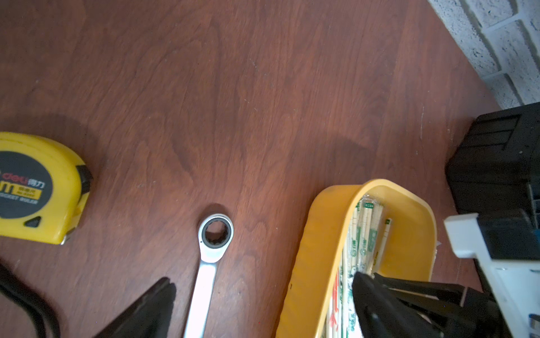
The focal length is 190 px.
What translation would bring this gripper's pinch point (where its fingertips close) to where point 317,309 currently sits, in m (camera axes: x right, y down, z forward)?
(0.041, 0.056, 0.061)

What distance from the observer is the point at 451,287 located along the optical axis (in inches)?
7.63

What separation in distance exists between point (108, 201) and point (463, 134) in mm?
589

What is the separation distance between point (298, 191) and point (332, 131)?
8.4cm

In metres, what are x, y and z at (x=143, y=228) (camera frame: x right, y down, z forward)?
(-0.099, 0.042, 0.151)

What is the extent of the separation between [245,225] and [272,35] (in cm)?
18.4

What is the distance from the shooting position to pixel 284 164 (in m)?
0.207

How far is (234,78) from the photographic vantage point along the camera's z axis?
180mm

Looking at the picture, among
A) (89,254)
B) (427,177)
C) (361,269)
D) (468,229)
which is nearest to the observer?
(89,254)

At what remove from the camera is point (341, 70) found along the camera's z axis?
23.9cm

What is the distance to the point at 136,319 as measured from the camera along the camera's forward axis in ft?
0.220

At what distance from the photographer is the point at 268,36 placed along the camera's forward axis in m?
0.194

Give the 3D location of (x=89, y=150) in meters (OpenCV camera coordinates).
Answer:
(-0.127, -0.014, 0.135)

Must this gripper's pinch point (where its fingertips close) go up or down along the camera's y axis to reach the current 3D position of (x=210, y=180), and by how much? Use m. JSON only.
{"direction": "up", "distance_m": 0.043}

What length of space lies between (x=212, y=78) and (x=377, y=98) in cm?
23.2

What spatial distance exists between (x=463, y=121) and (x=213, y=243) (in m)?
0.528

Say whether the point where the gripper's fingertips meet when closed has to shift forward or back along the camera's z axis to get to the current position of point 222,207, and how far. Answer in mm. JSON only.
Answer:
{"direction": "forward", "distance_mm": 83}

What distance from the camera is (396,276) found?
24.5cm

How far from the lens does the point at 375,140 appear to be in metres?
0.271

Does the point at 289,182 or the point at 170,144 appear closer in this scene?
the point at 170,144

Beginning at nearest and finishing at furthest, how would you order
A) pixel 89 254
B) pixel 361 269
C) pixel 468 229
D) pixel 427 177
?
pixel 89 254, pixel 468 229, pixel 361 269, pixel 427 177

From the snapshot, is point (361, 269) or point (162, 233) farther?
point (361, 269)

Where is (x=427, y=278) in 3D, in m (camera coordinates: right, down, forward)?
(0.191, 0.119, 0.224)

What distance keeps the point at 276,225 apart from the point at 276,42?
0.181 metres

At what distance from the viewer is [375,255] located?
25.8 cm

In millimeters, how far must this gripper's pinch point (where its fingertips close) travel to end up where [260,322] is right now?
144

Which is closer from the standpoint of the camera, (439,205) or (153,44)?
(153,44)
